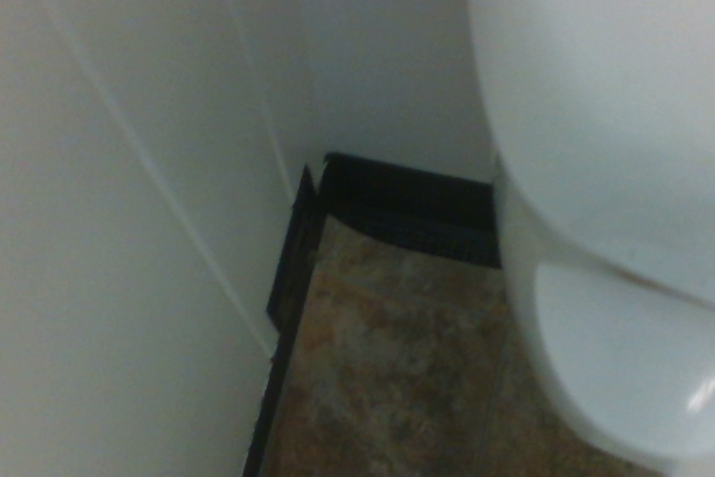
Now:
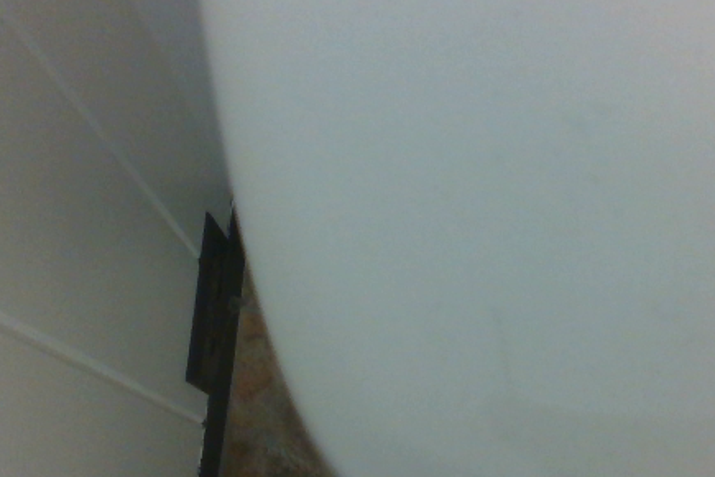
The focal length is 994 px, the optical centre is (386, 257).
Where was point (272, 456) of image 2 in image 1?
[326, 406]
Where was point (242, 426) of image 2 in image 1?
[303, 375]
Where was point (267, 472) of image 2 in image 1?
[319, 420]
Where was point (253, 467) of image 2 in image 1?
[308, 414]
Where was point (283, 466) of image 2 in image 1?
[335, 417]
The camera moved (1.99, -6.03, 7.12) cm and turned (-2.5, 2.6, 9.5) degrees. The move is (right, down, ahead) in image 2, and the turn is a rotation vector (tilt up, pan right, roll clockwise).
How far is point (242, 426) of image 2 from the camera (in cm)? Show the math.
Same point in image 1: (303, 375)
Lens distortion: small
Without the rotation = (303, 375) rotated by (2.5, -2.6, -9.5) degrees = (275, 348)
Shift in y = 348 - 426 = -78 px
Pixels from centre = 348 - 257 = 91 px
Depth = (focal length * move down - pixels from centre * move ahead) / shift = (994 * (-6.03) - 91 * 7.12) / (-78) = (-5993.82 - 647.92) / (-78) = -6641.74 / (-78) = 85.2 cm
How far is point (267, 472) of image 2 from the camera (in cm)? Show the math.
Same point in image 1: (319, 420)
Lens distortion: small
Without the rotation = (319, 420) rotated by (2.5, -2.6, -9.5) degrees = (299, 389)
Shift in y = 389 - 472 = -83 px
Pixels from centre = 389 - 257 = 132 px
Depth = (focal length * move down - pixels from centre * move ahead) / shift = (994 * (-6.03) - 132 * 7.12) / (-83) = (-5993.82 - 939.84) / (-83) = -6933.66 / (-83) = 83.5 cm
